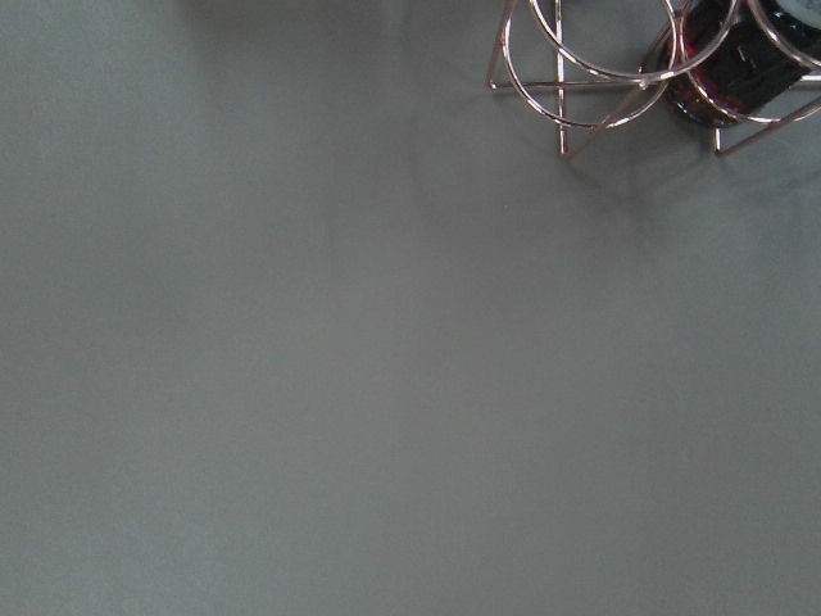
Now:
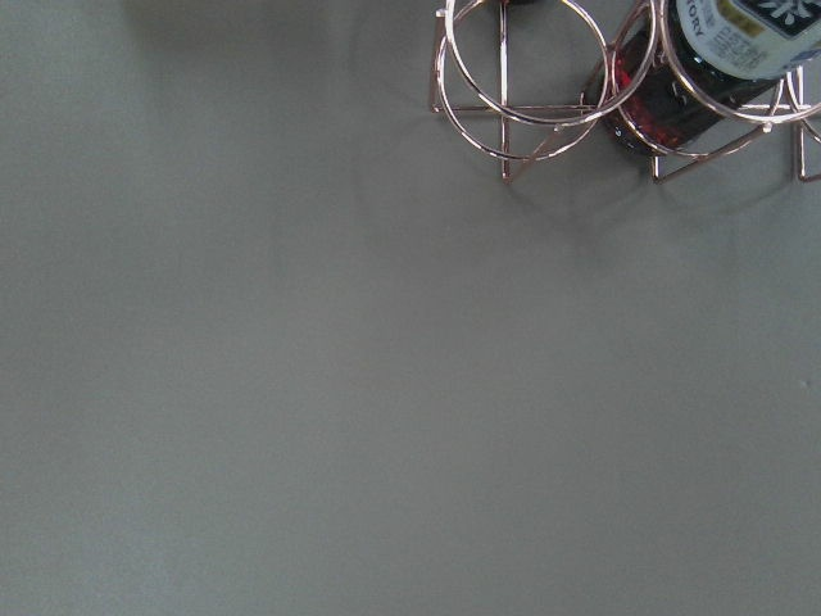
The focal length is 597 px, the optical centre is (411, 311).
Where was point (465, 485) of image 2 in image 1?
[526, 470]
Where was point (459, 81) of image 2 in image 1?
[515, 57]
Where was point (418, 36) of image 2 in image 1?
[473, 12]
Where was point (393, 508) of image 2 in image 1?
[452, 495]
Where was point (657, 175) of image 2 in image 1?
[719, 148]
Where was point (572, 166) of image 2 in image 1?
[632, 141]
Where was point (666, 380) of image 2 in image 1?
[733, 359]
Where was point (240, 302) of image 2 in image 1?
[294, 284]
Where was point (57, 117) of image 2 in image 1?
[109, 100]
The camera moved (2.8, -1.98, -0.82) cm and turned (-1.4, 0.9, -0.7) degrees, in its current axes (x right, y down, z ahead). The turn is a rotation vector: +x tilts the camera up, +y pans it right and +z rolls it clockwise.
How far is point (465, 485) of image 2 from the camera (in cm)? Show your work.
Match in image 1: (526, 470)
Lens distortion: small
Without the rotation = (526, 470) rotated by (1.4, -0.9, 0.7) degrees = (514, 455)
Parallax in x = 514 - 465 = 49 px
Pixels from centre = 514 - 411 = 103 px
Depth = (focal length * move right - pixels from centre * move ahead) / parallax = (597 * 2.8 - 103 * (-0.82)) / 49 = (1671.6 - (-84.46)) / 49 = 1756.06 / 49 = 35.8 cm
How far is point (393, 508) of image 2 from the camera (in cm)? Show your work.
Match in image 1: (452, 495)
Lens distortion: small
Without the rotation = (452, 495) rotated by (1.4, -0.9, 0.7) degrees = (440, 479)
Parallax in x = 440 - 393 = 47 px
Pixels from centre = 440 - 411 = 29 px
Depth = (focal length * move right - pixels from centre * move ahead) / parallax = (597 * 2.8 - 29 * (-0.82)) / 47 = (1671.6 - (-23.78)) / 47 = 1695.38 / 47 = 36.1 cm
